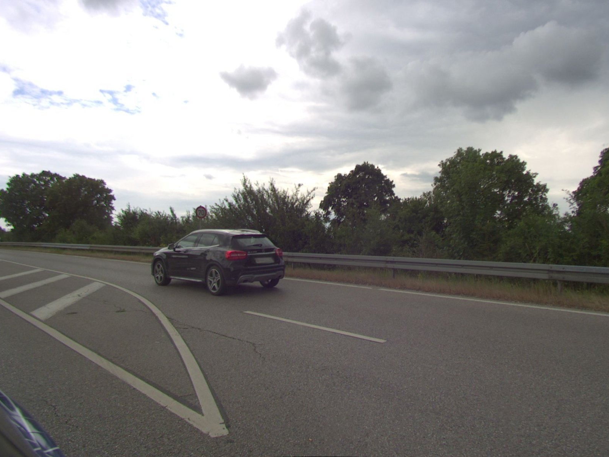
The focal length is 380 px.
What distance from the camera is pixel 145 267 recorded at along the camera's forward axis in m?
17.1

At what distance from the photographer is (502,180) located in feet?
34.1

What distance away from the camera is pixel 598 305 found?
261 inches

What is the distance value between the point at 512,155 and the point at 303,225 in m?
22.1

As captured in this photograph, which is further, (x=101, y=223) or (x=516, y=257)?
(x=101, y=223)

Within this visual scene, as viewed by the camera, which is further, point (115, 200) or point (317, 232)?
point (115, 200)

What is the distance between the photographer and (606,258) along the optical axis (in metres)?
8.58

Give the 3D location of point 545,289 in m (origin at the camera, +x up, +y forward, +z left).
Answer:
(-1.23, 7.69, -5.02)

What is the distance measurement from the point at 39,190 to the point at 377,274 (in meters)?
52.5

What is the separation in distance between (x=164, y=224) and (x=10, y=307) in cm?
1690

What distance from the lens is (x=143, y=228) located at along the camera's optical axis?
24.3m

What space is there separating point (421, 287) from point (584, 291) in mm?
3384

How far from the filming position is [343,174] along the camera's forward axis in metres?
40.1

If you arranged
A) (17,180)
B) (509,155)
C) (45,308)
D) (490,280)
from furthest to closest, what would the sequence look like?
(17,180)
(509,155)
(490,280)
(45,308)

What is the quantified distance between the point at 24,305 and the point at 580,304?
10.8 m

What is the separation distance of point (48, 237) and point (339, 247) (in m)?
45.4

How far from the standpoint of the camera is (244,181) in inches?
686

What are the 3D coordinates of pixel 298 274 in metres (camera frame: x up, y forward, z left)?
(-0.89, 7.55, 0.10)

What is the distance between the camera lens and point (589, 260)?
8901 mm

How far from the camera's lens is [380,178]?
38950 millimetres

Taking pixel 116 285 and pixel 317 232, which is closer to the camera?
pixel 116 285

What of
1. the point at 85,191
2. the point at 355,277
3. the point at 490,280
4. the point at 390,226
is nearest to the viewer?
the point at 490,280

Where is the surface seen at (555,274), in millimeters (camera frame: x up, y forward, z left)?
(-929, 7598, -5177)
